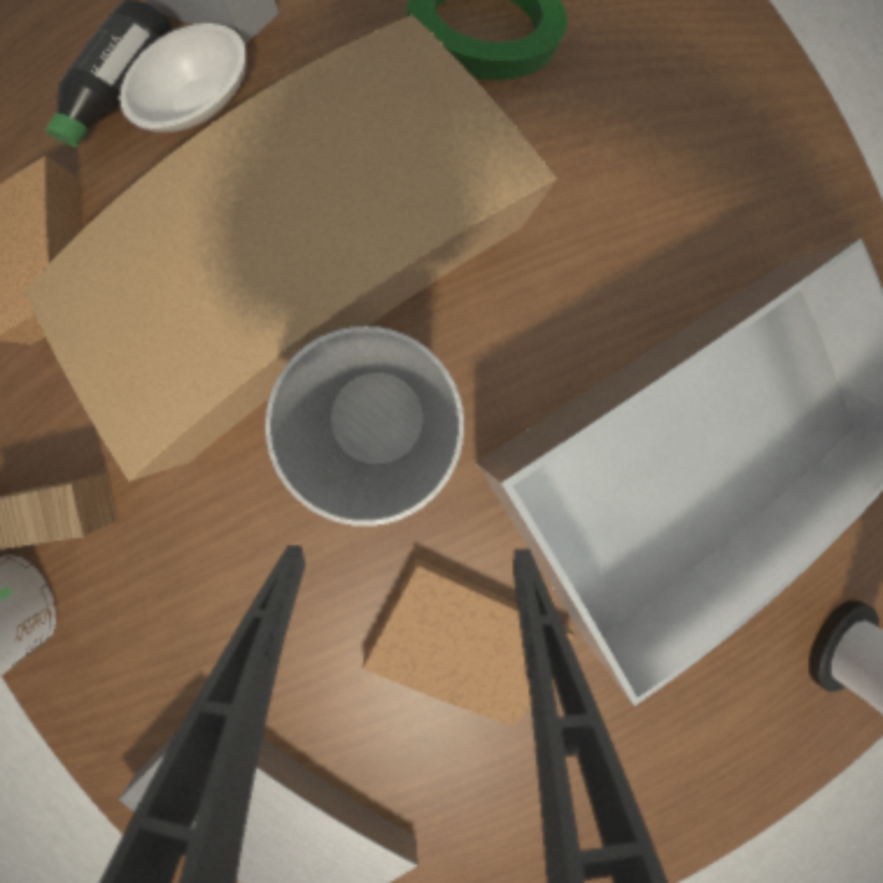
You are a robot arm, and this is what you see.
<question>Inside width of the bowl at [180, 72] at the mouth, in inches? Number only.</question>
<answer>3.2</answer>
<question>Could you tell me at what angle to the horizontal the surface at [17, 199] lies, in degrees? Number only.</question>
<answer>0</answer>
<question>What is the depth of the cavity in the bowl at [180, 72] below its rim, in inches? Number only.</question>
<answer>1.3</answer>
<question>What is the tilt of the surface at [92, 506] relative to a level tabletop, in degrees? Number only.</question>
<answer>90</answer>
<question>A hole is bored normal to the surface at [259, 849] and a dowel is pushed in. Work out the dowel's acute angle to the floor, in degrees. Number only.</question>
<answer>90</answer>
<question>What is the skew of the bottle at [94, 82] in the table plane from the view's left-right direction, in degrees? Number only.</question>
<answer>64</answer>
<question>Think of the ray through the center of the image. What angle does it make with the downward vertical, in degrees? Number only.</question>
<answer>6</answer>
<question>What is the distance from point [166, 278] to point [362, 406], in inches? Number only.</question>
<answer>5.3</answer>
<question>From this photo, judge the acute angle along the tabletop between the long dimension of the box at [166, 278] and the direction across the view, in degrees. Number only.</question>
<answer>35</answer>
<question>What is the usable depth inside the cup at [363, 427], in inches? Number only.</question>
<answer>4.3</answer>
